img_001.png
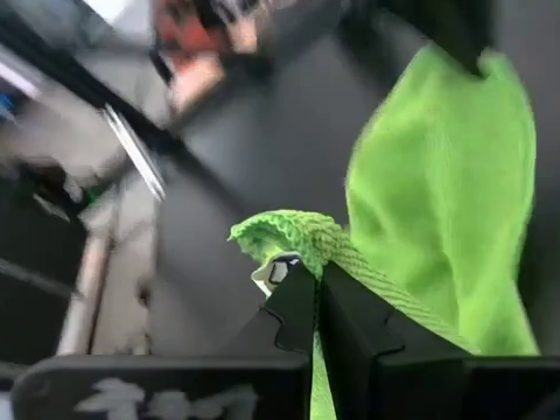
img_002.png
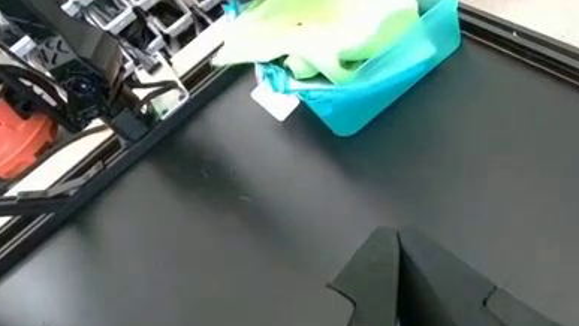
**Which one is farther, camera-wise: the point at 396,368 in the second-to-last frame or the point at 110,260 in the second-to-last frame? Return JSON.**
{"result": "point at 110,260 in the second-to-last frame"}

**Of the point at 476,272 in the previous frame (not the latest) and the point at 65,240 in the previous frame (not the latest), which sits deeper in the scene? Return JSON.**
{"result": "point at 65,240 in the previous frame (not the latest)"}

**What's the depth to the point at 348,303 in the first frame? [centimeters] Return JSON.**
{"result_cm": 7.7}

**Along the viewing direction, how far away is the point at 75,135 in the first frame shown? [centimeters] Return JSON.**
{"result_cm": 325.6}

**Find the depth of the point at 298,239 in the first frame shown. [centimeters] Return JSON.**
{"result_cm": 10.2}

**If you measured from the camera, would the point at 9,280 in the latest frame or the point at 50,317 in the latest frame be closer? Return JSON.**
{"result": "point at 50,317 in the latest frame"}

